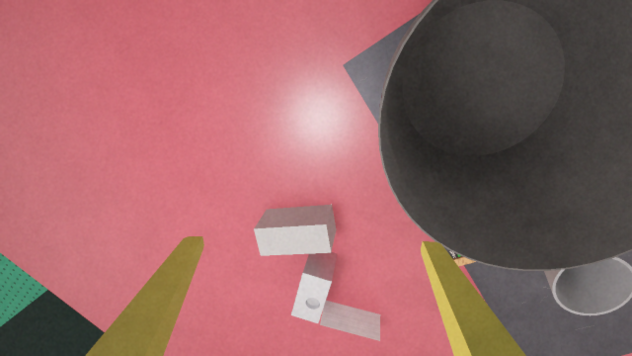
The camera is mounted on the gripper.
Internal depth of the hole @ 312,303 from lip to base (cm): 0.7
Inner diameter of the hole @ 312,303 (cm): 2.0
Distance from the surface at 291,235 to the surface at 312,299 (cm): 10.3
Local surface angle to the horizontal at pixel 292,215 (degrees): 90
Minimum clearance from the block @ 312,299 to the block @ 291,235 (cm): 2.4
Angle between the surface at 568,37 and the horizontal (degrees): 74
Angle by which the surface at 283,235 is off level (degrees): 0
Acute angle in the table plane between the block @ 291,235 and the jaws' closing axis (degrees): 11
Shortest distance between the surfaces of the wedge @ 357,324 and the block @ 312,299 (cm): 1.4
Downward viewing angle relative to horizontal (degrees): 65
